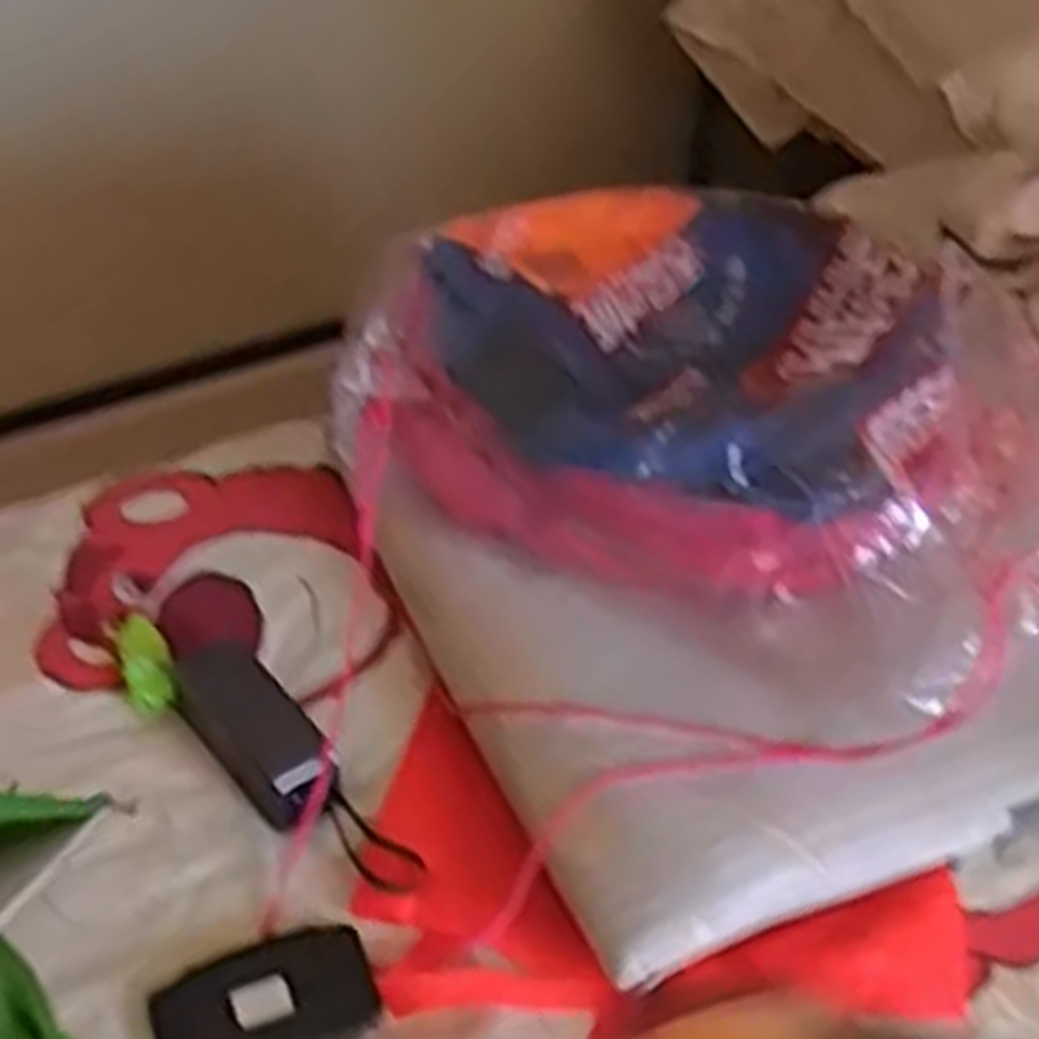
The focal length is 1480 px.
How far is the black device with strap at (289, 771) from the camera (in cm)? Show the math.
Edges: (196, 650), (389, 891)
Physical size ≈ 19.5 cm
Apparent size = sqrt((389 - 196)^2 + (891 - 650)^2) = 309 px
Distance from the camera = focal length * physical size / apparent size = 1480 * 19.5 / 309 = 93.4 cm
